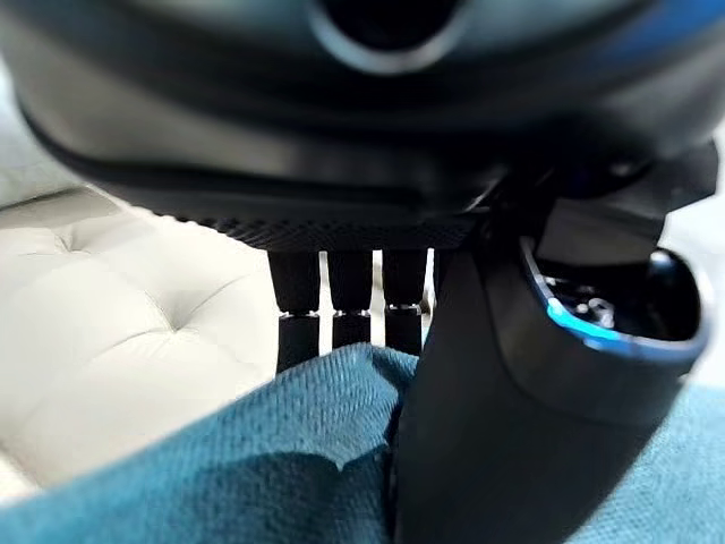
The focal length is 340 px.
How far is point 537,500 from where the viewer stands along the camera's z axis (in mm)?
64

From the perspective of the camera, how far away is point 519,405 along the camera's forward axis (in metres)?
0.061

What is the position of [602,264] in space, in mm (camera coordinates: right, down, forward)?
(41, -4, 63)

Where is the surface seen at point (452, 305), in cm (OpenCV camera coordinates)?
(1.5, 0.4, 6.9)

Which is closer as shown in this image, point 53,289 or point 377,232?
point 377,232

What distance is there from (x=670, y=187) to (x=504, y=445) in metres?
0.052

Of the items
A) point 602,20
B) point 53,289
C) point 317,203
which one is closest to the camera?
point 602,20

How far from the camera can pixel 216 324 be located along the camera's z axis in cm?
45.6

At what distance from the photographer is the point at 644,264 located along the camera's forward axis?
6.3 cm

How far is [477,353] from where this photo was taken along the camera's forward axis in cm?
6.4

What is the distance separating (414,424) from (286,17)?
7.4cm

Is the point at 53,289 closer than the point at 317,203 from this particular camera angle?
No

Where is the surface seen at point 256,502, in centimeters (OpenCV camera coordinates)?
(-2.4, 4.3, 6.8)

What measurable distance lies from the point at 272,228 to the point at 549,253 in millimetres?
55

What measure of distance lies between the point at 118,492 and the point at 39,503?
1.6 cm

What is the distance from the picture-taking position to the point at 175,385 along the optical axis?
370mm

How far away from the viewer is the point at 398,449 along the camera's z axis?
8.1cm

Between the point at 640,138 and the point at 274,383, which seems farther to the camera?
the point at 274,383

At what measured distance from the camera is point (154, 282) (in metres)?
0.466

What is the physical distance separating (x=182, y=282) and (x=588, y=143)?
52.5 centimetres

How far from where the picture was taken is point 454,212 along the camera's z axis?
6.5cm

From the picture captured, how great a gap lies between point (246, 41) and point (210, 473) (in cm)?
7.4

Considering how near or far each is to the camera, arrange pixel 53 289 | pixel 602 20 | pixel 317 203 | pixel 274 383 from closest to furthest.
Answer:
1. pixel 602 20
2. pixel 317 203
3. pixel 274 383
4. pixel 53 289
